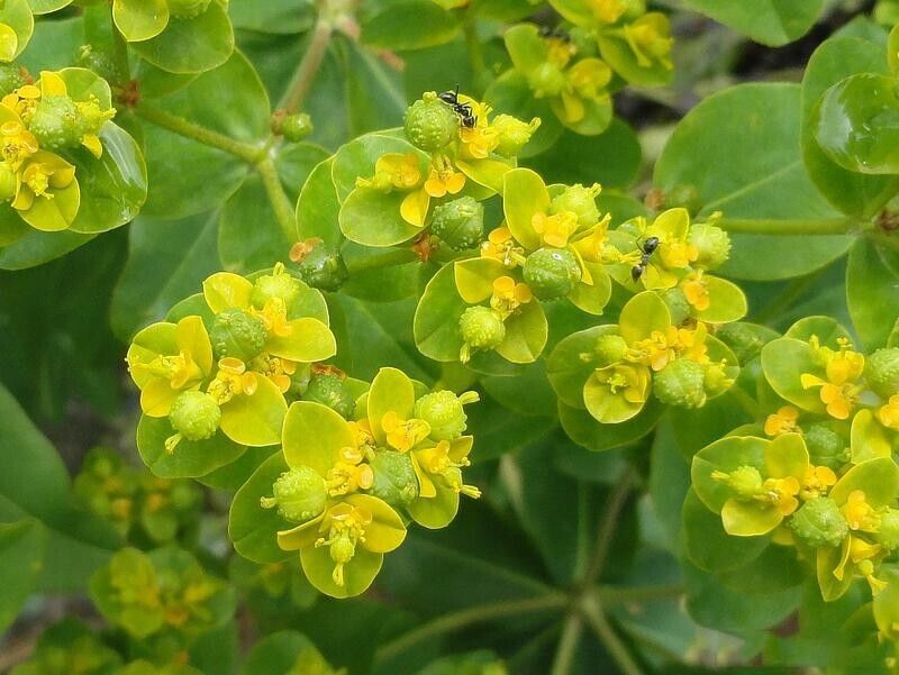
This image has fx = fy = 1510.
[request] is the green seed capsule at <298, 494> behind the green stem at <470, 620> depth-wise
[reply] no
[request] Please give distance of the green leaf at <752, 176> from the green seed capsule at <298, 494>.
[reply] approx. 0.068 m
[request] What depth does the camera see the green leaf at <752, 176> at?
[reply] approx. 0.163 m
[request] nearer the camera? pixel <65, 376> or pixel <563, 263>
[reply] pixel <563, 263>
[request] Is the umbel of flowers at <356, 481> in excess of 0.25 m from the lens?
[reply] no
